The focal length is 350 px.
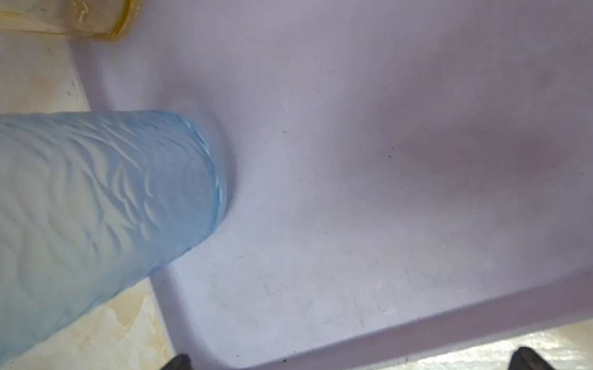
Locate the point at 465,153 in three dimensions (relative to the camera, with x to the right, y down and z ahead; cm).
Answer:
(6.3, -1.1, 12.4)

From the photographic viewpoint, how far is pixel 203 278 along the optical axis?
206 mm

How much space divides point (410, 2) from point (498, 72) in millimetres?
41

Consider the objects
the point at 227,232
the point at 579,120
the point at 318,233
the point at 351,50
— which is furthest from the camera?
the point at 227,232

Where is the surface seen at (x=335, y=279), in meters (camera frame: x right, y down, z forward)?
(0.018, 0.040, 0.161)

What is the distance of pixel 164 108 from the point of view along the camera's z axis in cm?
20.6

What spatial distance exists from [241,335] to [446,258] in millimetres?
116

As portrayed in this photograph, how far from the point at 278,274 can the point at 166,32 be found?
132mm

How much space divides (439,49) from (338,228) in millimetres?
80

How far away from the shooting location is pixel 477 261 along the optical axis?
127mm

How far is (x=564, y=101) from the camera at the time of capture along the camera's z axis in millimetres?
104

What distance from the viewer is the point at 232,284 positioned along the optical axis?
195 millimetres

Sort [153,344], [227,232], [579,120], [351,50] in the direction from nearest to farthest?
1. [579,120]
2. [351,50]
3. [227,232]
4. [153,344]

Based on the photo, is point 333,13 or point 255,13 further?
point 255,13

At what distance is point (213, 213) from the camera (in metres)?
0.187

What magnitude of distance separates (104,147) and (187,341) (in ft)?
0.387

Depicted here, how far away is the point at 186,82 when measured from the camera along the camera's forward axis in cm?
19.4

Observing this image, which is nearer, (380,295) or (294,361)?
(380,295)

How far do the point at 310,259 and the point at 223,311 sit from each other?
6.4 cm

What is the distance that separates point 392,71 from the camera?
13.4 cm

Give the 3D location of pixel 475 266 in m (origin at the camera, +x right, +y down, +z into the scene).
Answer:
(0.068, 0.029, 0.127)

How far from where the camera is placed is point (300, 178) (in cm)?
16.4

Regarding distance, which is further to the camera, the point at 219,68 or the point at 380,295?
the point at 219,68
